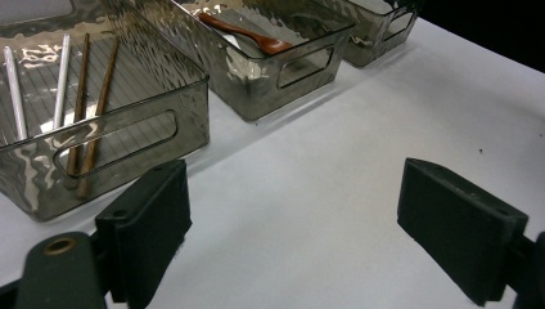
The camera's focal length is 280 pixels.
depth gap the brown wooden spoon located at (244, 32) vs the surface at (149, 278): 0.327 m
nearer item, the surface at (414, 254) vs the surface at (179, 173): the surface at (179, 173)
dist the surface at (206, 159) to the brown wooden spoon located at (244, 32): 0.225 m
